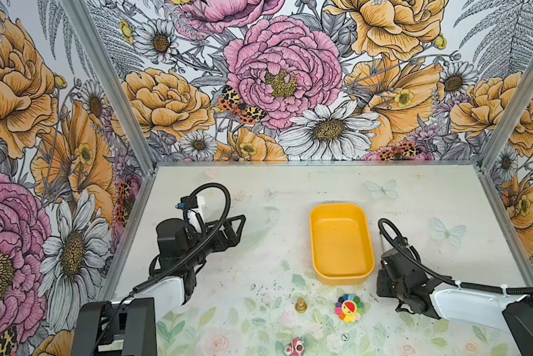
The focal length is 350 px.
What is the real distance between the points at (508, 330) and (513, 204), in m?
0.733
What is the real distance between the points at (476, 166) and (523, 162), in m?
0.192
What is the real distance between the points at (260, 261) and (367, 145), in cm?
55.0
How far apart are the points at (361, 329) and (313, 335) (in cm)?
11.9
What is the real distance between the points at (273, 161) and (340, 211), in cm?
35.7
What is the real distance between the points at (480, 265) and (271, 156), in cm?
74.8
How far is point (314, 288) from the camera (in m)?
0.943
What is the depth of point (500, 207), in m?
1.182
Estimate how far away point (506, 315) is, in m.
0.485
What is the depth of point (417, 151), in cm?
125.9
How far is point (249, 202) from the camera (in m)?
1.141
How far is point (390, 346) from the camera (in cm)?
85.1
